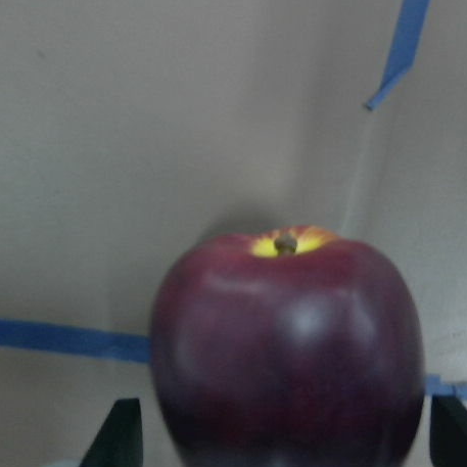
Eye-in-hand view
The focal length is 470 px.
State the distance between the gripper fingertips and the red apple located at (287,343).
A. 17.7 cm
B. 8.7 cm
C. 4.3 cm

C.

